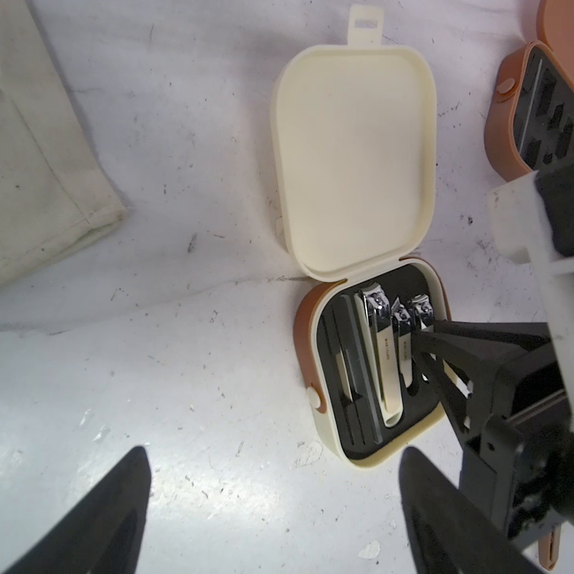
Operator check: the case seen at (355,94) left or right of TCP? Right
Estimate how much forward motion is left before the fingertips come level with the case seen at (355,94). 13.2 centimeters
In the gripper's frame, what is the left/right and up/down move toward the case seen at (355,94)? Right 4.0 centimeters, up 9.4 centimeters
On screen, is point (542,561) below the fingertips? Yes
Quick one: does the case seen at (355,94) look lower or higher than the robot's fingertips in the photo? Higher
